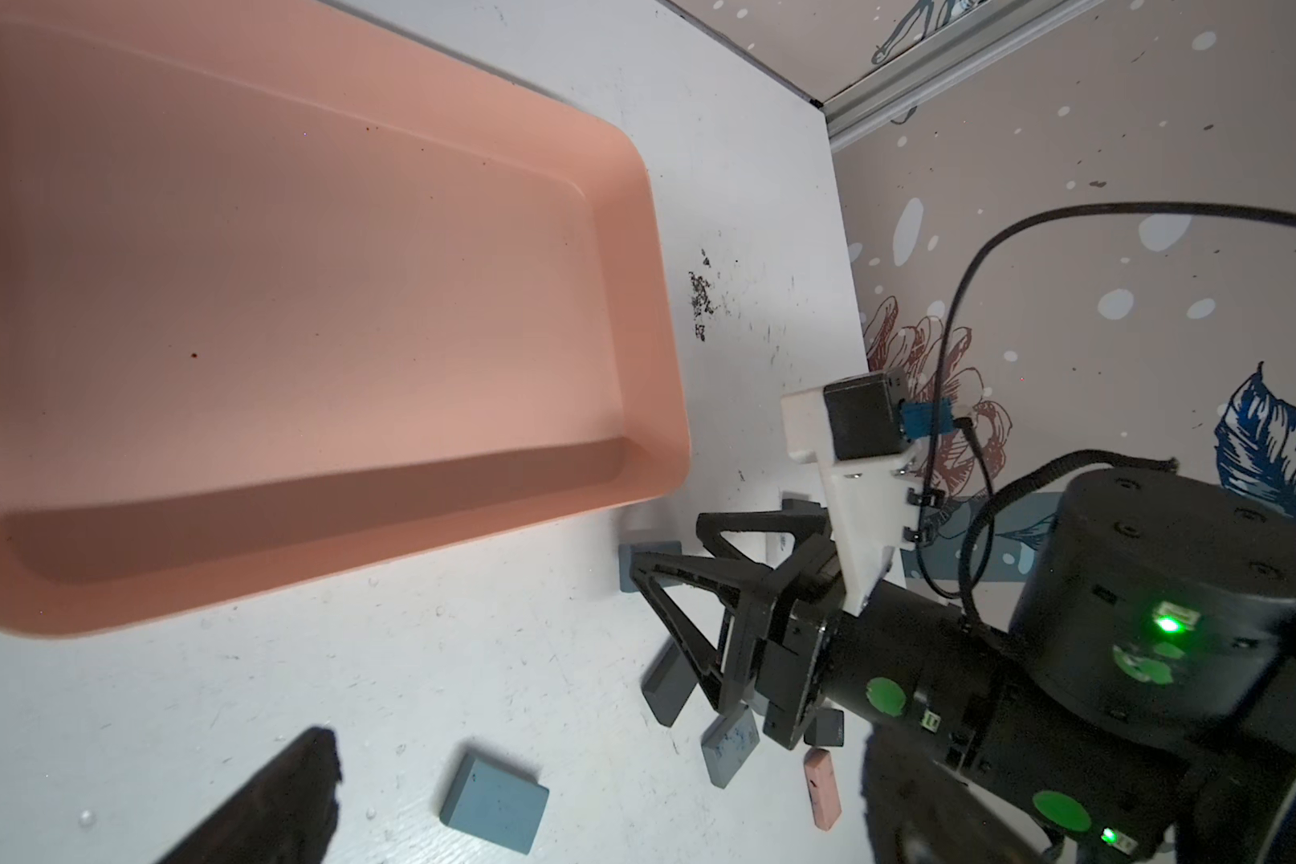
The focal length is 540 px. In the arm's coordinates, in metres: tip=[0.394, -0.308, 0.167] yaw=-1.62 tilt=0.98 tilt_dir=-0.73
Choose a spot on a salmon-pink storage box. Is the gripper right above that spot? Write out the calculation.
Salmon-pink storage box: at (281, 302)
Where the gripper would land: (324, 663)
Offset right in the picture ≈ -0.030 m
Offset up in the picture ≈ 0.125 m
Picture right, in the arm's axes = (cos(yaw), sin(yaw)) = (cos(-1.62), sin(-1.62)) = (-0.049, -0.999)
Picture up, in the arm's axes = (-sin(yaw), cos(yaw)) = (0.999, -0.049)
Move = offset right × picture right + offset up × picture up = -0.030 × (-0.049, -0.999) + 0.125 × (0.999, -0.049) = (0.126, 0.024) m
Target = tip + move = (0.394, -0.308) + (0.126, 0.024) = (0.520, -0.284) m
Distance to move = √(0.126² + 0.024²) = 0.128 m
Lined up (within 0.02 m)? 0.128 ≥ 0.02, so no
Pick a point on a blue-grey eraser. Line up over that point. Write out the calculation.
Blue-grey eraser: at (495, 804)
Where the gripper would land: (324, 663)
Offset right in the picture ≈ 0.072 m
Offset up in the picture ≈ -0.058 m
Picture right, in the arm's axes = (cos(yaw), sin(yaw)) = (cos(-1.62), sin(-1.62)) = (-0.049, -0.999)
Picture up, in the arm's axes = (-sin(yaw), cos(yaw)) = (0.999, -0.049)
Move = offset right × picture right + offset up × picture up = 0.072 × (-0.049, -0.999) + (-0.058) × (0.999, -0.049) = (-0.061, -0.069) m
Target = tip + move = (0.394, -0.308) + (-0.061, -0.069) = (0.333, -0.377) m
Distance to move = √((-0.061)² + (-0.069)²) = 0.092 m
Lined up before the move (within 0.02 m)? 0.092 ≥ 0.02, so no
